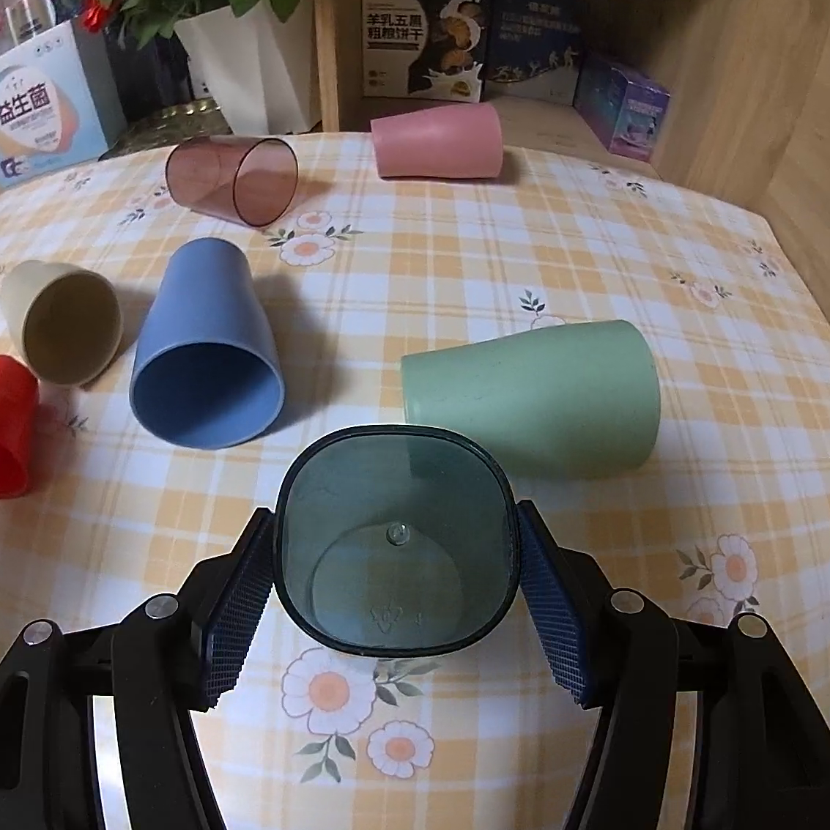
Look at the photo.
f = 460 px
Starting at the middle of the photo, does the path to the beige cup at (62,311) head towards or away from the right border?
away from
Which half of the frame is the worse place to drop a tool that must not touch the red cup at (5,387), left or right?
left
If a reach ended at the red cup at (5,387) instead of the green cup at (559,401), which way must the arm go to fix it, left or right?
right
Suppose someone insists the red cup at (5,387) is not farther from the camera than the pink cup at (449,140). Are they wrong or right?
right
For a person standing opposite the camera and facing it, which side of the blue cup at (205,384) is the green cup at (559,401) on from their point of view, right or left?
left
Starting at the pink cup at (449,140) in the picture, which direction, left or right, leads horizontally to the blue cup at (205,384)?
left
